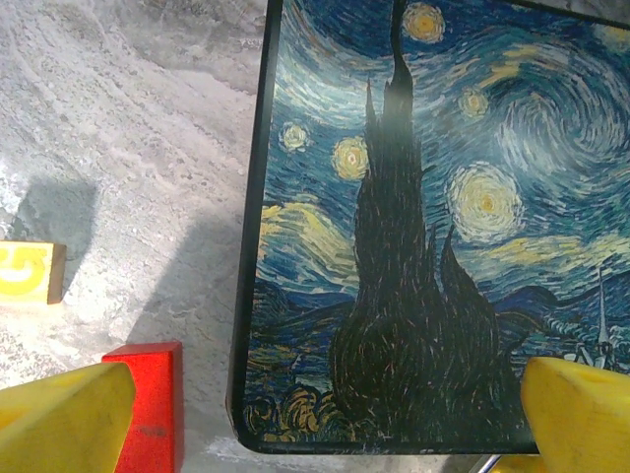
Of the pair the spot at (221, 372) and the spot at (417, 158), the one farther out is the spot at (221, 372).
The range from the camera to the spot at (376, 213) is 13.6cm.
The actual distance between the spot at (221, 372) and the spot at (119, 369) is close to 12.1cm.
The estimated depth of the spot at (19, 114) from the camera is 19.7cm.
